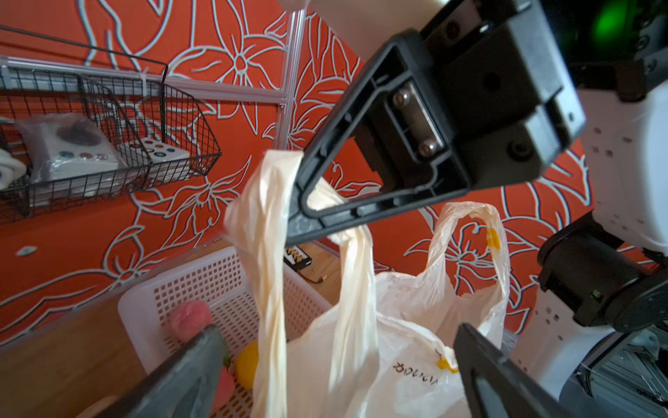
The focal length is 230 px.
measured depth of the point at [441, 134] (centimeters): 10.2
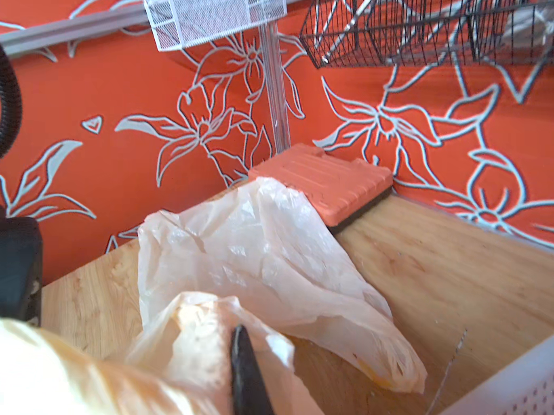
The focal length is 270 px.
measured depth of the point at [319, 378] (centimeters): 35.0
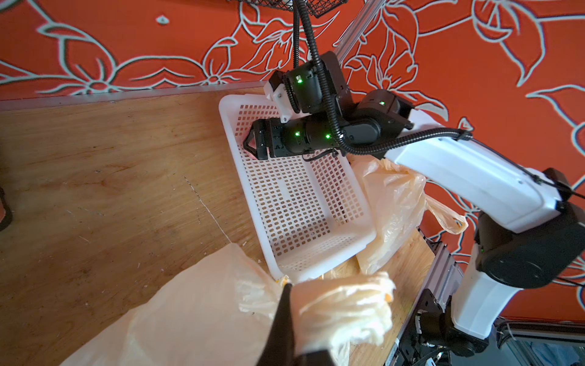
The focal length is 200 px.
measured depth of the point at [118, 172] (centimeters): 35.1
